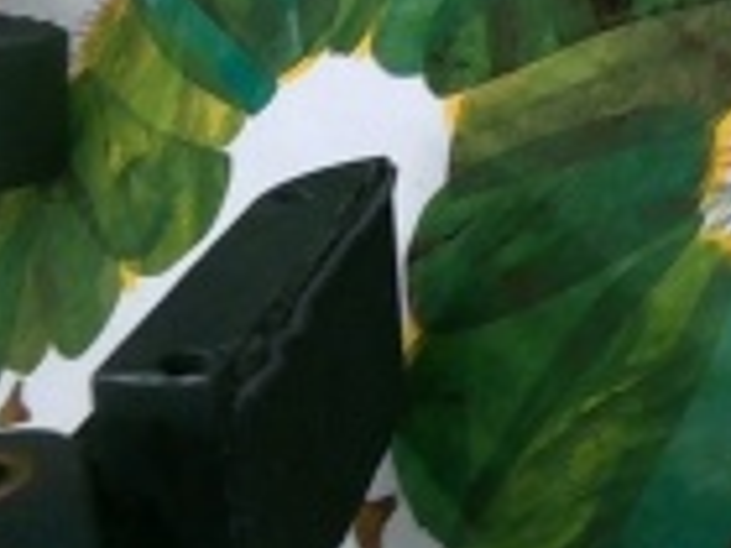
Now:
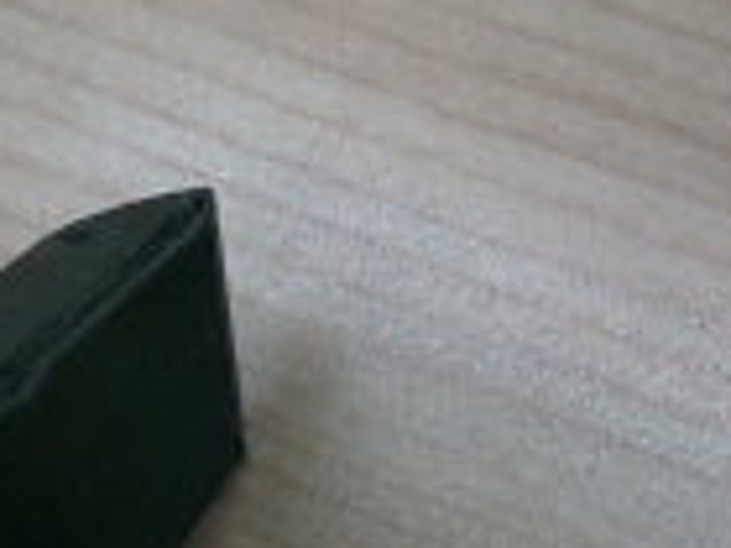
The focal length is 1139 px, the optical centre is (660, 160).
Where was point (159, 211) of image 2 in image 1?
on the gripper
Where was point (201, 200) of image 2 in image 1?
on the gripper
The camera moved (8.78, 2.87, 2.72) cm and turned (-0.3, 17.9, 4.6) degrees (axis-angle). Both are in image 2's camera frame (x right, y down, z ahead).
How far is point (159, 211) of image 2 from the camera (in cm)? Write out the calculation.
Same point in image 1: it moves with the camera, so can't triangulate
Estimated depth ≈ 7.8 cm
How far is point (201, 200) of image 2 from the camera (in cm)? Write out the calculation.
Same point in image 1: it moves with the camera, so can't triangulate
Estimated depth ≈ 7.9 cm
